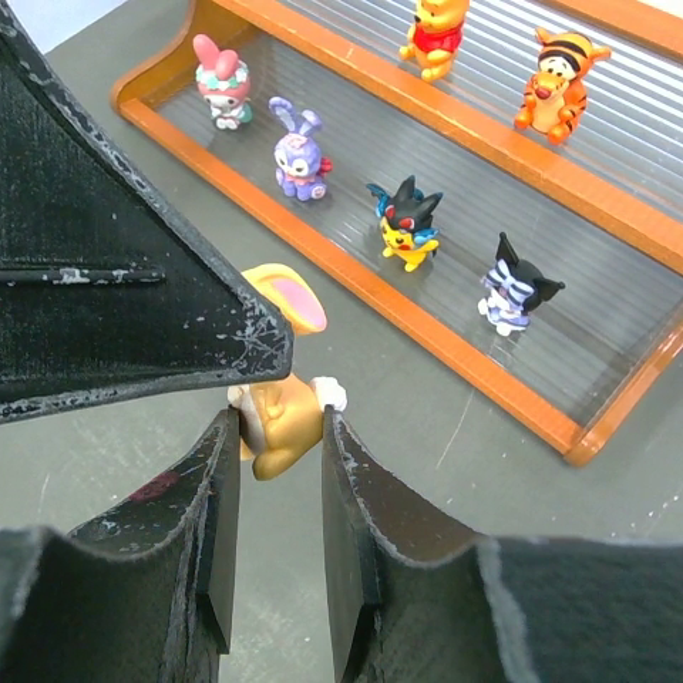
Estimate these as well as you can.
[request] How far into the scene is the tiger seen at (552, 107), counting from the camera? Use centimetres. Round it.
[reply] 27 centimetres
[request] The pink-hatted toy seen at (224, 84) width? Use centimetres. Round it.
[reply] 4 centimetres
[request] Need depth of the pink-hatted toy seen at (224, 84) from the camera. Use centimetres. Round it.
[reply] 45 centimetres
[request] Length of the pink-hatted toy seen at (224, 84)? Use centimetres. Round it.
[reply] 6 centimetres
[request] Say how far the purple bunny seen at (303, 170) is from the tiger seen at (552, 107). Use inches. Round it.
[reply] 8 inches
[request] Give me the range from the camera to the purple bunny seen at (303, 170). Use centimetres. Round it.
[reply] 42 centimetres
